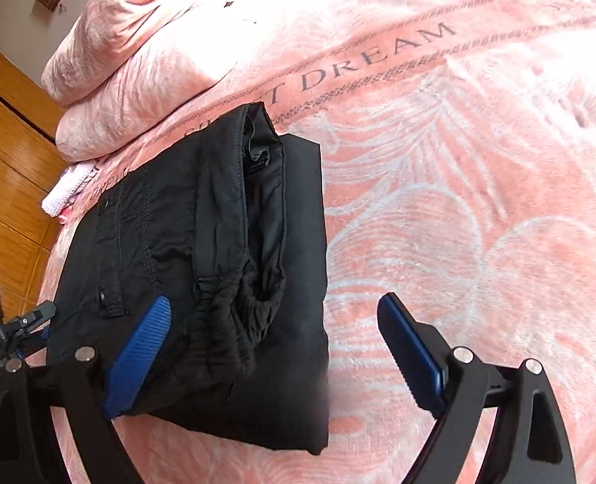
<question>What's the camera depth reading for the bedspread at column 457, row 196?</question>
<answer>153 millimetres</answer>
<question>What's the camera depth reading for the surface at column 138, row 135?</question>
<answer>541 millimetres</answer>
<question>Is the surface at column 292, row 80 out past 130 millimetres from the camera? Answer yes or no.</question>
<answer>yes</answer>
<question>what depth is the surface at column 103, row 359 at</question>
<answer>65 millimetres</answer>
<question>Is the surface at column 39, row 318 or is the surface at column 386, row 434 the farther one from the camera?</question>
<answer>the surface at column 39, row 318</answer>
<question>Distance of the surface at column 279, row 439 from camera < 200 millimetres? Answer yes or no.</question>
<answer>yes</answer>
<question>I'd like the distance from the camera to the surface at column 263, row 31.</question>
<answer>486 millimetres</answer>
